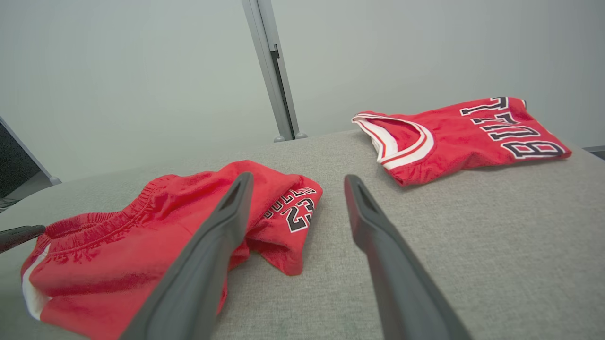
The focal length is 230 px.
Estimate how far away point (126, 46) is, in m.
0.619
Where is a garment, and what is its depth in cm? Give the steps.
Location: (469, 135)
Edge pixels: (376, 149), (547, 131)
Size in the image = √((547 − 376)² + (149 − 131)²) = 172 px
True size ≈ 20.7 cm
Depth = focal length × true size / size in the image = 230 × 20.7 / 172 = 27.7 cm
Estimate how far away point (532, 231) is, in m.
0.187
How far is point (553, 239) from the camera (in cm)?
17.7
